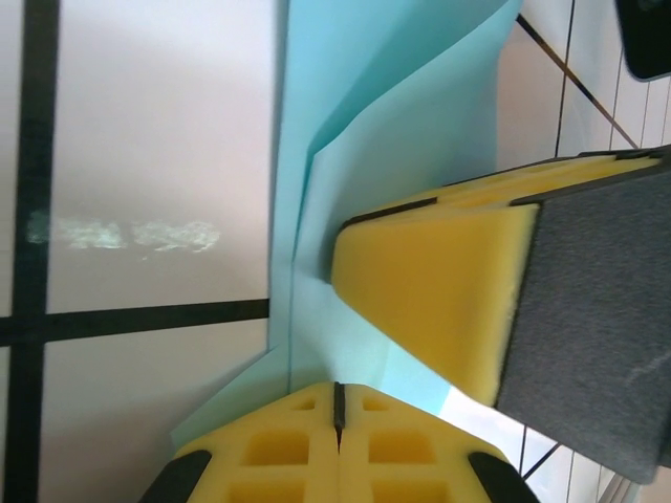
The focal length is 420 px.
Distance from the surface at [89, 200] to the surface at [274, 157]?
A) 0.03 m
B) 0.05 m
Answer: A) 0.03 m
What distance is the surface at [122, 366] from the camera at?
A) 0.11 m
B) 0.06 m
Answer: B) 0.06 m
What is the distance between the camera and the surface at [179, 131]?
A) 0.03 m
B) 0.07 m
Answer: B) 0.07 m
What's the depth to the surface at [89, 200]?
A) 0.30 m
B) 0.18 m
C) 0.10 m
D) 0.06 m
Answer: D) 0.06 m
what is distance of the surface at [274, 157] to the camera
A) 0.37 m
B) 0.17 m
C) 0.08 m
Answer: C) 0.08 m
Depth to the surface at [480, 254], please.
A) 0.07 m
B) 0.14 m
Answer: A) 0.07 m
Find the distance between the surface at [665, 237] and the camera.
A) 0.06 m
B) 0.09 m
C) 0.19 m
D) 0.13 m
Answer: A) 0.06 m
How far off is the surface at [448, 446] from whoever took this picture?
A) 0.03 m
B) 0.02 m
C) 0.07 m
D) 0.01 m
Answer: C) 0.07 m
